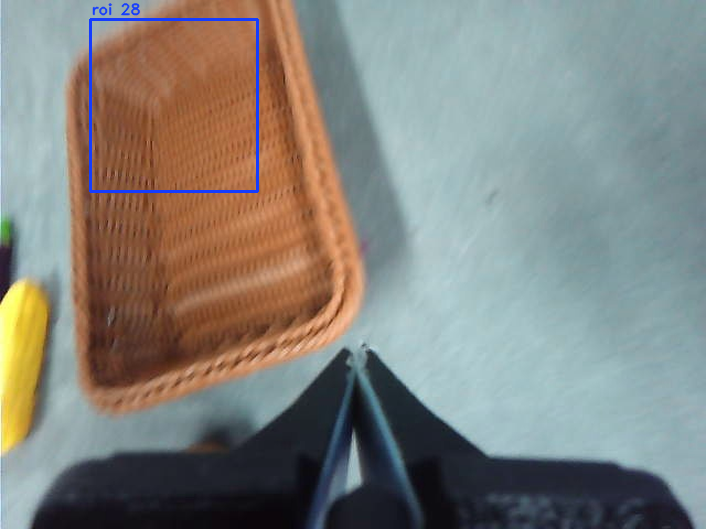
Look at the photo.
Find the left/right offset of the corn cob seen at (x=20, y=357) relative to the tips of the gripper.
left 25.9 cm
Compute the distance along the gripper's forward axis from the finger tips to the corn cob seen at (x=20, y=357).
21.3 cm
